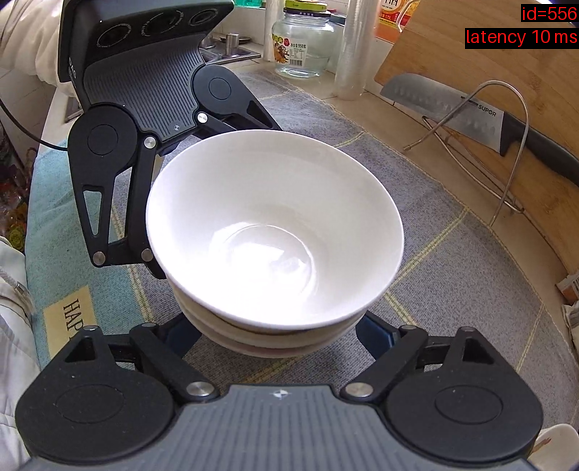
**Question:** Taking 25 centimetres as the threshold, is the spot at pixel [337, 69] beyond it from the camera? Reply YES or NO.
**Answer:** YES.

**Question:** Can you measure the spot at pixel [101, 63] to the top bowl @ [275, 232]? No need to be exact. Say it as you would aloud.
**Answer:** Fourteen centimetres.

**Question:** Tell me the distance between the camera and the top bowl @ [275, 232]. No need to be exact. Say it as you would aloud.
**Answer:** Fourteen centimetres.

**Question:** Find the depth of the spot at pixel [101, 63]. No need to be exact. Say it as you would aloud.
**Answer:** Ten centimetres.

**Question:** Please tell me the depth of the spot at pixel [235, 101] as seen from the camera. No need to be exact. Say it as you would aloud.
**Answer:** Seventeen centimetres.

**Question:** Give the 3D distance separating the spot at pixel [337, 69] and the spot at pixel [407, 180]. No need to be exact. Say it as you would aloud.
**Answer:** Twenty-three centimetres.

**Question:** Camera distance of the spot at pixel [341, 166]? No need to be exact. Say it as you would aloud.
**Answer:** Thirteen centimetres.

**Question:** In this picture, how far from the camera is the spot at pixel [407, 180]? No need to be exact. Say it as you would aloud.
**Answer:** Twenty-seven centimetres.

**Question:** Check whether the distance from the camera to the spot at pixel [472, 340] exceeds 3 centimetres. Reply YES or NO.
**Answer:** YES.

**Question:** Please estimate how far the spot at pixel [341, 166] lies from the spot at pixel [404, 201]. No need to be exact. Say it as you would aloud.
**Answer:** Fifteen centimetres.

